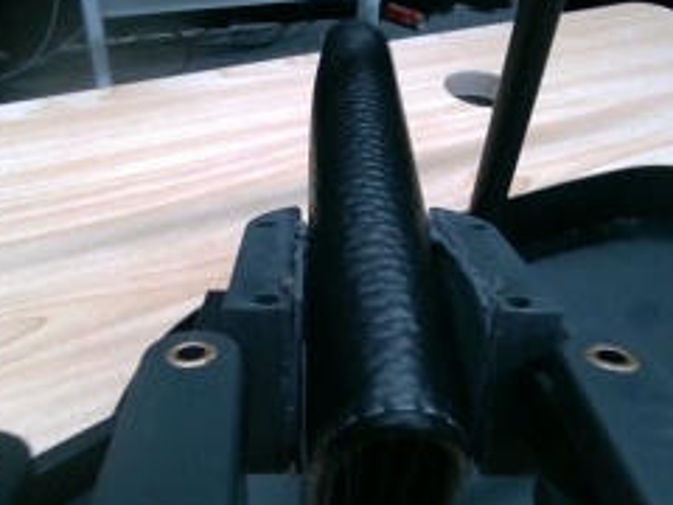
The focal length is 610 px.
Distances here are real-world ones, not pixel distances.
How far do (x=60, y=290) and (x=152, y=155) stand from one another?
0.097 meters

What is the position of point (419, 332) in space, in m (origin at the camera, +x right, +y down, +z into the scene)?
(0.011, 0.011, 0.084)

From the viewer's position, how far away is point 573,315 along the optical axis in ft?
0.779

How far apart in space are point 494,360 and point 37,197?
0.251 m

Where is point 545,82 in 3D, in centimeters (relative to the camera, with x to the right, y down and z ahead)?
(13.5, -11.0, 39.7)

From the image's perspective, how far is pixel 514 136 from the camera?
0.639 feet

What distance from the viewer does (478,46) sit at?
1.428 ft

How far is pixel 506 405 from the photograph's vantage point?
80 millimetres

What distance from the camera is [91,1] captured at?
1377 mm

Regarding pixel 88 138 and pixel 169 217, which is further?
pixel 88 138

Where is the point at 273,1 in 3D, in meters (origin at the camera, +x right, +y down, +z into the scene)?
(-0.167, -0.664, 1.575)

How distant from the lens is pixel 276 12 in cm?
198.3

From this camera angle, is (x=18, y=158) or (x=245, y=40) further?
(x=245, y=40)

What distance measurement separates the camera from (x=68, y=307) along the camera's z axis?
224 millimetres

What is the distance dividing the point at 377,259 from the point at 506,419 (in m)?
0.029

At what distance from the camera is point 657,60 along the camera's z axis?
437 mm

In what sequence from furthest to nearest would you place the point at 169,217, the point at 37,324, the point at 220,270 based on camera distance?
the point at 169,217
the point at 220,270
the point at 37,324

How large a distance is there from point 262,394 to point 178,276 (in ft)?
0.559

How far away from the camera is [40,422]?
0.188 m

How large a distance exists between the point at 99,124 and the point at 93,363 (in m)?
0.163

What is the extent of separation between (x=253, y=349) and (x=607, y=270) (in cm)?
21.7

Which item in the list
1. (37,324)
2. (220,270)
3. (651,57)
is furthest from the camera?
(651,57)

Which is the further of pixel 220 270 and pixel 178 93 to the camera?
pixel 178 93
